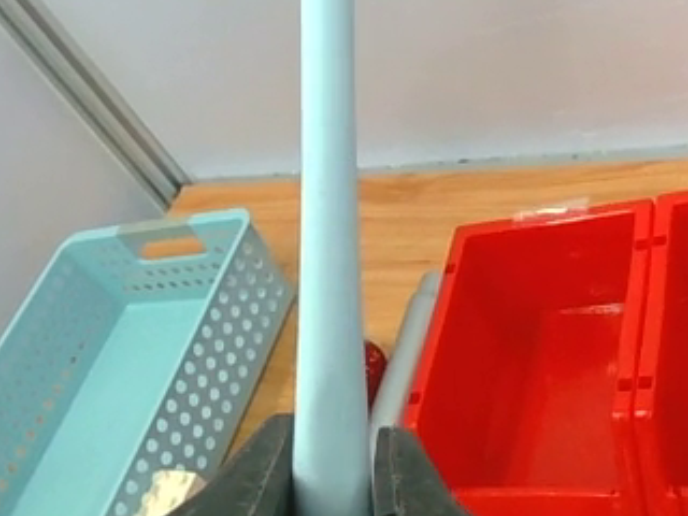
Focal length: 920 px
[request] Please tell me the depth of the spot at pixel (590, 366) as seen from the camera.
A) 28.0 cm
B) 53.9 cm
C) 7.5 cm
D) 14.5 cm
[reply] B
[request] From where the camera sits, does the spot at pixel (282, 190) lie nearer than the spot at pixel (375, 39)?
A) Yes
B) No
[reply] B
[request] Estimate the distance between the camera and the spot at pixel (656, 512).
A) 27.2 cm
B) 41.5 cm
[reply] B
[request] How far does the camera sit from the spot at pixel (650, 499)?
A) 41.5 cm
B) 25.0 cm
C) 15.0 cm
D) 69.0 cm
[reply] A
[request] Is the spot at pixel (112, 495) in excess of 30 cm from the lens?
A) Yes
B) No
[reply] A
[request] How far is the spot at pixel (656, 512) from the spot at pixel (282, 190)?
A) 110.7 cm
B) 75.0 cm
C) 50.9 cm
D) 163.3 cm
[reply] C
